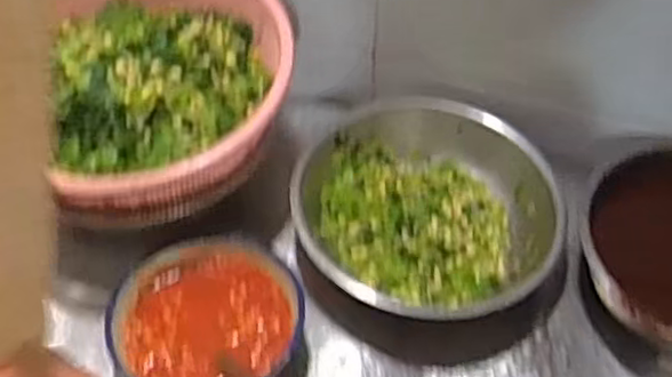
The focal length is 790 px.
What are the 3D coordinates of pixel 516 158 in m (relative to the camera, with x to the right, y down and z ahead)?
(0.212, -0.036, 0.908)

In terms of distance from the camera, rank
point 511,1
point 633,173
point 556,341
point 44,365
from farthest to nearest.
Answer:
point 511,1 > point 633,173 > point 556,341 > point 44,365

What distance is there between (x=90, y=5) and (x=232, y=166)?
0.336m

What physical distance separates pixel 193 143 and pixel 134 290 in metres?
0.162

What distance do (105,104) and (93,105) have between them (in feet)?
0.039

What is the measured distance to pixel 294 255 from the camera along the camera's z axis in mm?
876

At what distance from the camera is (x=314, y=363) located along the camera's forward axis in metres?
0.819

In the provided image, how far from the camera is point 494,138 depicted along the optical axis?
36.72 inches

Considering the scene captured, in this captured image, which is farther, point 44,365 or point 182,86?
point 182,86

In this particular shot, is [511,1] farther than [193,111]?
Yes

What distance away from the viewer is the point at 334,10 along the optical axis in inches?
37.08

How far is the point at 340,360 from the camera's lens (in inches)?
32.21

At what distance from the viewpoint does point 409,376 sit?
0.807 meters

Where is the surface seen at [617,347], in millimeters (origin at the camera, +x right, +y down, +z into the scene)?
(305, 173, 817)

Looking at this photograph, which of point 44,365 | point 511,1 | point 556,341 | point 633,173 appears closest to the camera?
point 44,365

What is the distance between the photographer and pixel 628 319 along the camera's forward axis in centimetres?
76.2

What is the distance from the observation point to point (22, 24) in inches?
13.60

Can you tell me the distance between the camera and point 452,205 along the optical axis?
36.37 inches

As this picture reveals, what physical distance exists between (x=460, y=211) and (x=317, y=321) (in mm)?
213

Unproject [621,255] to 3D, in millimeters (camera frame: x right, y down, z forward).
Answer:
(355, 83, 943)

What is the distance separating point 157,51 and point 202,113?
7.8 cm

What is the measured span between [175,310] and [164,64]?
0.256m

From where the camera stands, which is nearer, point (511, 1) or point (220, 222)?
point (220, 222)
